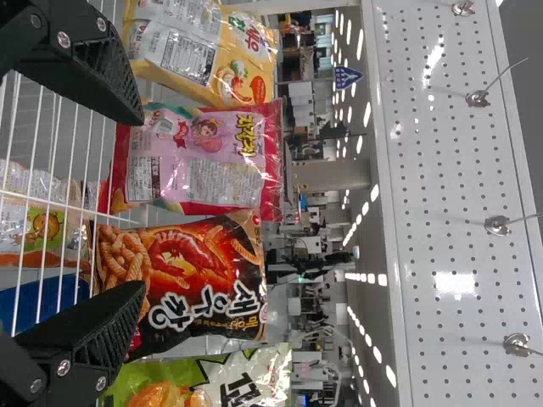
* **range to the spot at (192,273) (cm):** 38.9
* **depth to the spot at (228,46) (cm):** 47.3
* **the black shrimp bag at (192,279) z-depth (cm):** 38.8
